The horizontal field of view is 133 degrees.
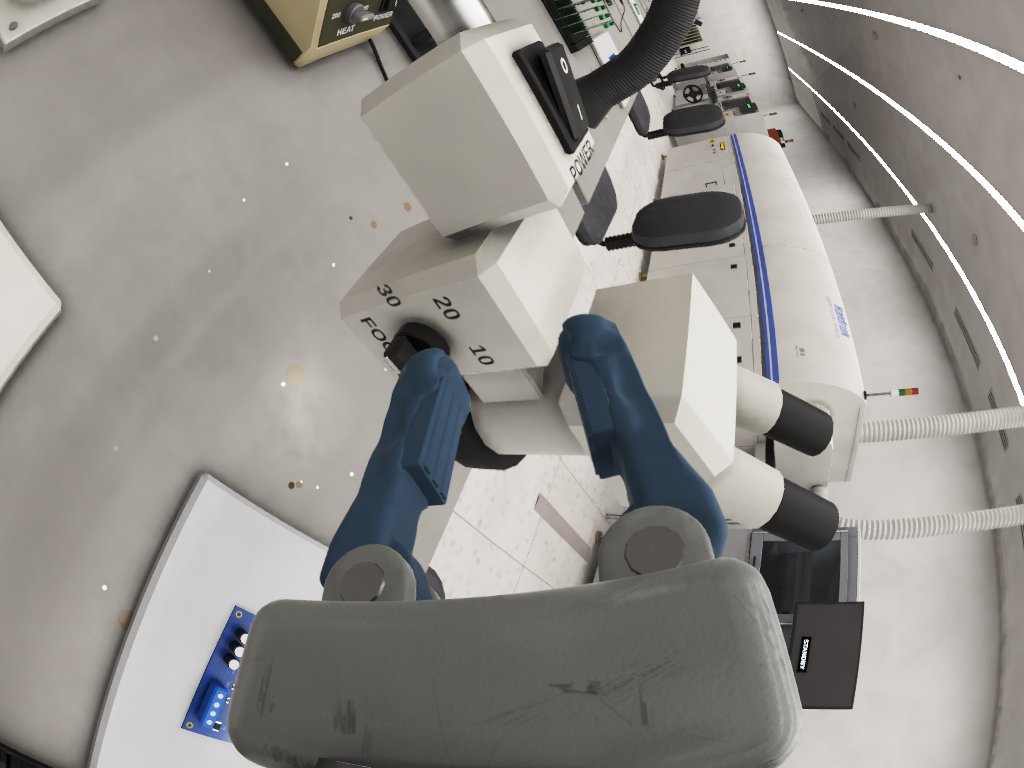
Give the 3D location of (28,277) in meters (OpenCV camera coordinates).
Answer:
(-0.280, -0.062, 0.137)

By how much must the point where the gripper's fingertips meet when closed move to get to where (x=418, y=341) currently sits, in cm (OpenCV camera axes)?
(-3.9, -1.3, 5.8)

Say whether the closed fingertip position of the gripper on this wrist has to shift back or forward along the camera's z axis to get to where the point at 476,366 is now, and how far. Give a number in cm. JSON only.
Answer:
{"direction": "forward", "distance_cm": 7.4}

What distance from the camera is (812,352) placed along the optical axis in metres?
2.109

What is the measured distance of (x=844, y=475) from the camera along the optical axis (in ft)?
8.050

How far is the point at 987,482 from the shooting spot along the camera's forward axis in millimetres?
2287

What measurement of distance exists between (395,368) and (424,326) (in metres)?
0.021

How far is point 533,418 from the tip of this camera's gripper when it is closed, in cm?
10.7

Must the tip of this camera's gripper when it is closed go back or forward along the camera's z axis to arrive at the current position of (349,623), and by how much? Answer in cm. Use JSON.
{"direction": "back", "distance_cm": 7.5}

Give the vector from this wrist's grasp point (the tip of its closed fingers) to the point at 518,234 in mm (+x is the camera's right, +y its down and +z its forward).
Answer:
(3, -54, 44)

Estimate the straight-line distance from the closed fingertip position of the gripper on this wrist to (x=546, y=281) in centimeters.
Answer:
7.2

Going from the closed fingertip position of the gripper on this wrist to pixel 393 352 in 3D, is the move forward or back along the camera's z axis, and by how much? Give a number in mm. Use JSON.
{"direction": "forward", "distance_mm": 51}

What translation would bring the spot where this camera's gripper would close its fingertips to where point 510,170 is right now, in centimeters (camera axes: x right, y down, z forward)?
(-0.1, -6.6, 1.1)

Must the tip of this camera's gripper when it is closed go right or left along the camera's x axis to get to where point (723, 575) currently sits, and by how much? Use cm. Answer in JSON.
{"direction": "right", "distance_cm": 2.3}

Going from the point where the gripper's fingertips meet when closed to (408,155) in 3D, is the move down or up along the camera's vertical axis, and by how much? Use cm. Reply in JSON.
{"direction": "up", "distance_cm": 7.7}

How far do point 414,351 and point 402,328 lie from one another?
0.46 inches

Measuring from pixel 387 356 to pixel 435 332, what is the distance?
23 millimetres

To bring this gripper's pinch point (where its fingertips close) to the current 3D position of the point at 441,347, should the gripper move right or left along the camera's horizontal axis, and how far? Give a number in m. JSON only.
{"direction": "left", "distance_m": 0.030}

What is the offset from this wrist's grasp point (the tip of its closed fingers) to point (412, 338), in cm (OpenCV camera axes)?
(-4.2, -1.4, 5.8)

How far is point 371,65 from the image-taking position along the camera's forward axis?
1.247ft
